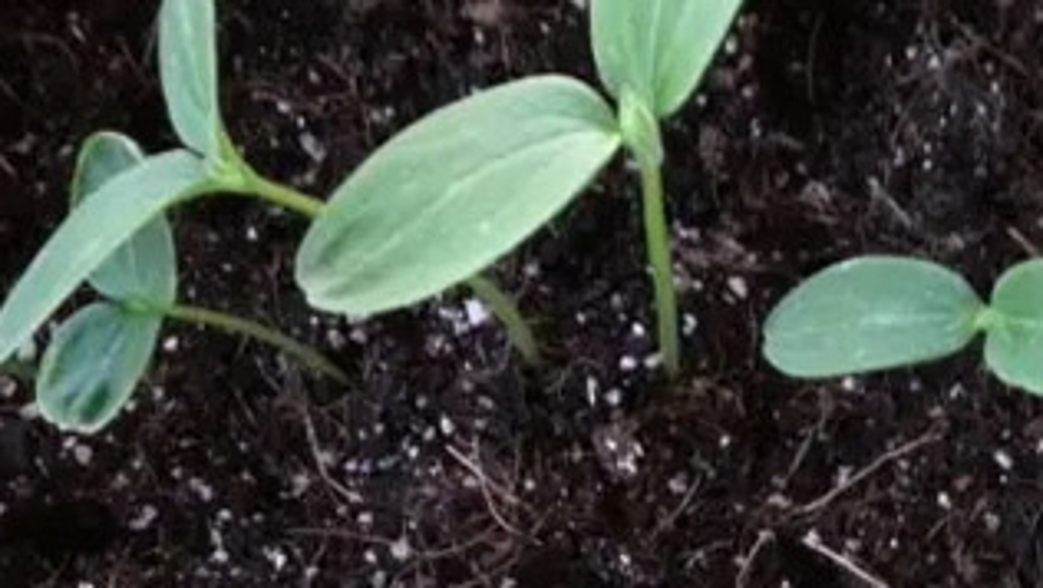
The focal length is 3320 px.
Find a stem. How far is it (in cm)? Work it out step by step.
Location: (476, 282)
Edge pixels: (242, 173), (542, 355)
Span in the image = sqrt((542 - 242)**2 + (355 - 173)**2) = 351 px
Actual span ~ 4.3 cm
Distance = focal length * actual span / span in the image = 3320 * 4.3 / 351 = 40.7 cm
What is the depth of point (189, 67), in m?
0.370
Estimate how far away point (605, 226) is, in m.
0.432
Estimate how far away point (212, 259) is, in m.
0.434
